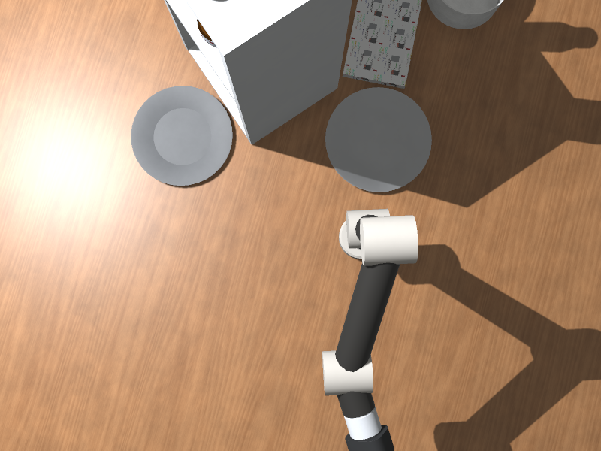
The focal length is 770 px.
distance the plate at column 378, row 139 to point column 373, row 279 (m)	0.6
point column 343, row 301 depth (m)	1.7
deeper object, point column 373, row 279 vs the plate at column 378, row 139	plate at column 378, row 139
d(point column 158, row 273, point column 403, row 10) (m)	0.8
